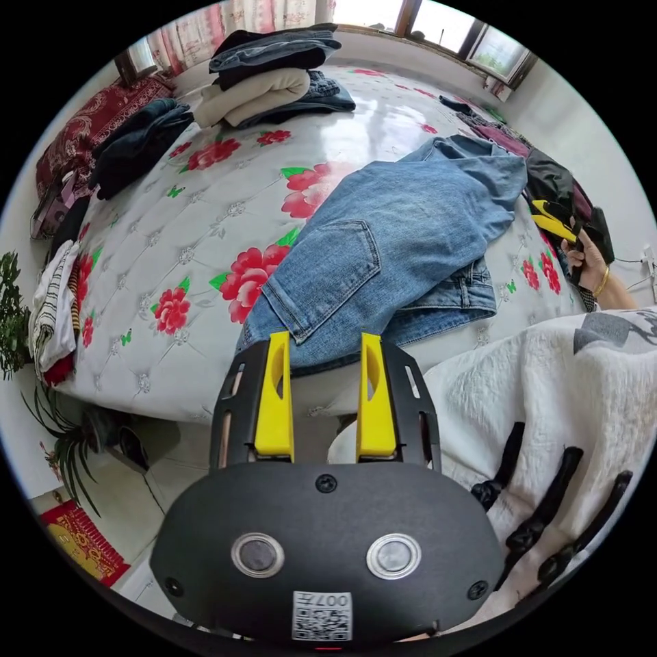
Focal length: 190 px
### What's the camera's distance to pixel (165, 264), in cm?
24.7 cm

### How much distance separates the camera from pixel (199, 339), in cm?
23.7 cm

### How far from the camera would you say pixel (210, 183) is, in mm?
267 mm

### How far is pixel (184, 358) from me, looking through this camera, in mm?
231 mm

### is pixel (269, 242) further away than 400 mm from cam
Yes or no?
no

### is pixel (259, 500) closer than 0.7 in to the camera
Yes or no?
no

